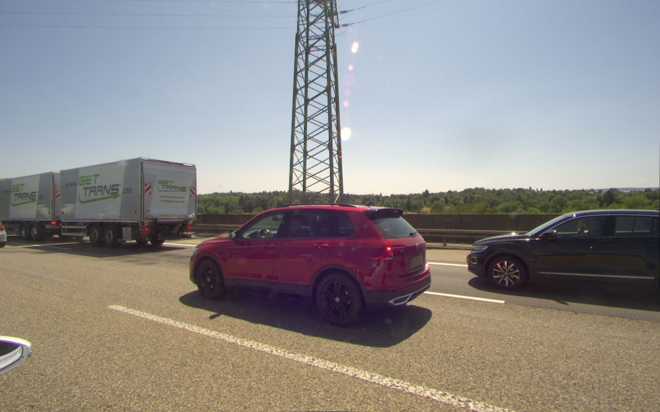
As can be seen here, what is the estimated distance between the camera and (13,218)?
20872 mm

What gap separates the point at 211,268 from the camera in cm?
599

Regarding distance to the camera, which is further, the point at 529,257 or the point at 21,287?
the point at 21,287

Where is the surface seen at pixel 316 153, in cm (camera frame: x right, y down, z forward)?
(-185, -772, 4619)

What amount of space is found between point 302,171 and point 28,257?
36415 mm

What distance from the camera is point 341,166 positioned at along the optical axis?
51253 mm

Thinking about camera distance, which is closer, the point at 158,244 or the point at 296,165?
the point at 158,244

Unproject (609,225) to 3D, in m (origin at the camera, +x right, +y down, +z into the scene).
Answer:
(4.92, 0.22, 5.95)

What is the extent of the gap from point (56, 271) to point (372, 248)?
900cm

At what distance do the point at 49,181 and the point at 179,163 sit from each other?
9.02 meters

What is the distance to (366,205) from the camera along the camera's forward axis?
210 inches

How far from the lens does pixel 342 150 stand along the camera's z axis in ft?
168

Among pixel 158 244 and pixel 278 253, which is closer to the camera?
pixel 278 253

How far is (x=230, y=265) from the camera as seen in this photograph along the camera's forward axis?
562cm

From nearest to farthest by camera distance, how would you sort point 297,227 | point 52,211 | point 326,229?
point 326,229 < point 297,227 < point 52,211

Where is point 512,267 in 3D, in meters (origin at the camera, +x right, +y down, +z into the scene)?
(3.51, 1.02, 6.50)

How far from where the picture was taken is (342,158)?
5119 centimetres

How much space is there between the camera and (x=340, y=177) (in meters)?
51.4

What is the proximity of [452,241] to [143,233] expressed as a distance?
13.4 metres

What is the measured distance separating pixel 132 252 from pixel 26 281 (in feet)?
18.7

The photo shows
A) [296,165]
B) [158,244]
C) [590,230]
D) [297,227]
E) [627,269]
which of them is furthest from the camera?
[296,165]

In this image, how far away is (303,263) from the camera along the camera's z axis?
188 inches

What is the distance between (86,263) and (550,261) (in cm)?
1207
